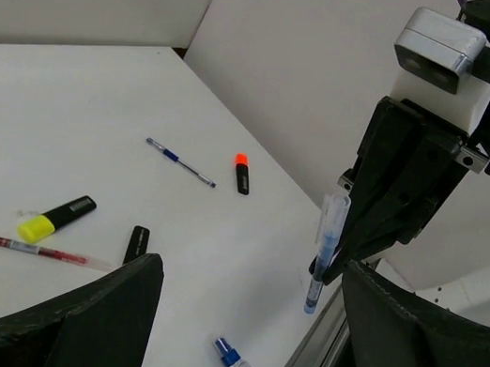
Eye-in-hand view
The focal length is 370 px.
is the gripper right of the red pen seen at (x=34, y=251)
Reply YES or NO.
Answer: YES
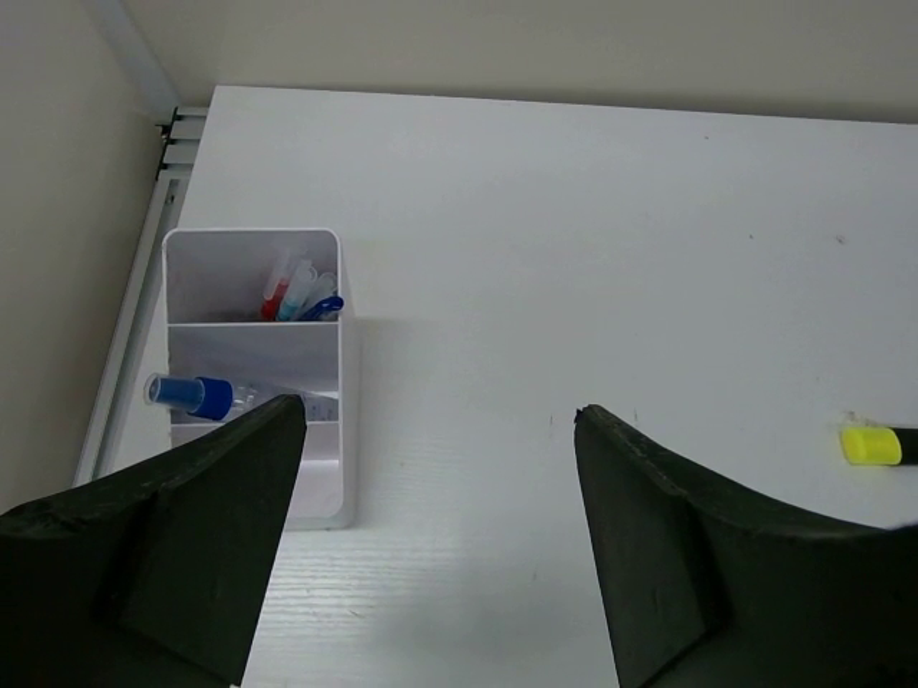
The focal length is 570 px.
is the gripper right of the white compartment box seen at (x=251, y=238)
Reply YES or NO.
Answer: YES
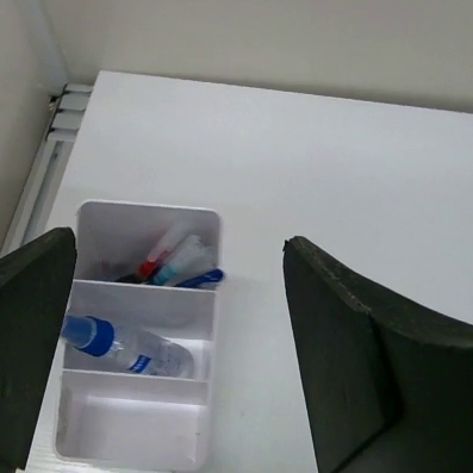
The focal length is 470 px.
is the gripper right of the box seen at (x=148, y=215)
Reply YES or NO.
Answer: YES
